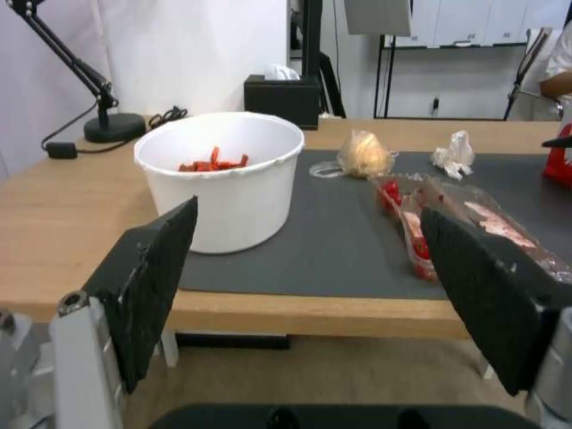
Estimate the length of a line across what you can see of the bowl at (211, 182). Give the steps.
Physical size: about 18.0 cm
Endpoints: (147, 182), (293, 182)
Size in the image = 293 - 147 = 146 px
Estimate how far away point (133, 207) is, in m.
0.47
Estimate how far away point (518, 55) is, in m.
2.85
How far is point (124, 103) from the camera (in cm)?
88.9
